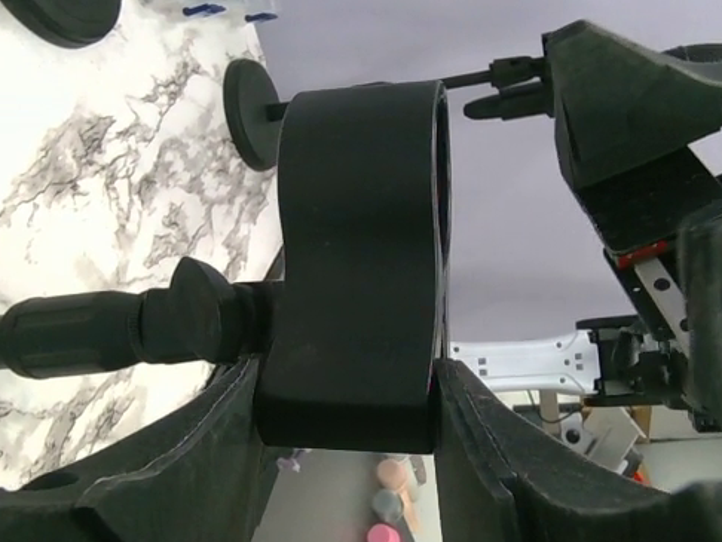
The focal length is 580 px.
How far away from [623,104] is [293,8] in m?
0.528

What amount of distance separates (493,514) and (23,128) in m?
0.340

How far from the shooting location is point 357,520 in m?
0.793

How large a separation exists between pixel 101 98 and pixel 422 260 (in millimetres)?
332

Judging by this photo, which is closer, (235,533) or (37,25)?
(235,533)

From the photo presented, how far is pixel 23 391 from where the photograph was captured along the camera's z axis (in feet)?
0.995

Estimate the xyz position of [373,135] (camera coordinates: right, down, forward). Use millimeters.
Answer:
(3, -31, 136)

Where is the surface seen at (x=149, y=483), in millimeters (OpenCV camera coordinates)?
(-26, 26, 71)

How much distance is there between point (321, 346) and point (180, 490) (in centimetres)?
5.8

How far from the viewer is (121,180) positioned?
0.399 meters

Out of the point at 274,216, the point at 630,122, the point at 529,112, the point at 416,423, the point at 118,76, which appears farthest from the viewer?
the point at 274,216

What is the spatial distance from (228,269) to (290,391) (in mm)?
414

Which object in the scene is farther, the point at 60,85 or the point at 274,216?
the point at 274,216

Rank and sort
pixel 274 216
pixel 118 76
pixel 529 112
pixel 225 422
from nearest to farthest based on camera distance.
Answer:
pixel 225 422
pixel 118 76
pixel 529 112
pixel 274 216

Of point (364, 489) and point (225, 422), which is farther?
point (364, 489)

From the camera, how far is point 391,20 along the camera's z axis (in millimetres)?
652

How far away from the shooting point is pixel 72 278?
1.134 feet

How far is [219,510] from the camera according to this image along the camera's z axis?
0.098 metres

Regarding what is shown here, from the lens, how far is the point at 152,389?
0.406m

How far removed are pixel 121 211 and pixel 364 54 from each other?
38.6cm

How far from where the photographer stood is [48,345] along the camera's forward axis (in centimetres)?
18.0

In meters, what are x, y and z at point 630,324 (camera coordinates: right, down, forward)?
(0.269, 0.053, 0.569)

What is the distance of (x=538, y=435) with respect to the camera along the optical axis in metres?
0.091
